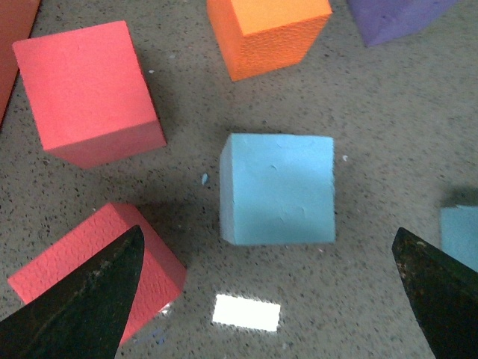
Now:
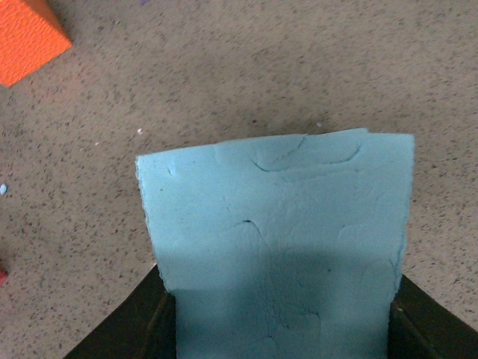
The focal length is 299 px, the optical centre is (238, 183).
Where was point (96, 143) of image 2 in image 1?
hidden
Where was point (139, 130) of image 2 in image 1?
[344, 157]
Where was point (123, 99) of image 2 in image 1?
[335, 124]
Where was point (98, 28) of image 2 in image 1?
[324, 55]
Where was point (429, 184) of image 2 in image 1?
out of view
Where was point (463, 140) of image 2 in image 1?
out of view
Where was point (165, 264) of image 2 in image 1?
moved
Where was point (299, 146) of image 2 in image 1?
moved
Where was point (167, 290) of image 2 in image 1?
on the gripper
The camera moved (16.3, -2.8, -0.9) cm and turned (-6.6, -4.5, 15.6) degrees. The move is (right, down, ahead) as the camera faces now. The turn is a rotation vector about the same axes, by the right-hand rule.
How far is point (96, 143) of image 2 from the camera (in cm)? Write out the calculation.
Same point in image 1: hidden, so can't triangulate
Estimated depth ~ 22.3 cm
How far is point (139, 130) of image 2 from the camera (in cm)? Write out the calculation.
Same point in image 1: (344, 157)
Lens distortion: small
With the camera's turn undone = (344, 157) rotated by (6.6, 4.5, -15.6) degrees = (357, 88)
Parallax in x = 357 - 139 = 218 px
Pixels from centre = 357 - 238 = 119 px
Depth = (focal length * move right - pixels from centre * move ahead) / parallax = (299 * 16.3 - 119 * (-0.9)) / 218 = (4873.7 - (-107.1)) / 218 = 4980.8 / 218 = 22.8 cm
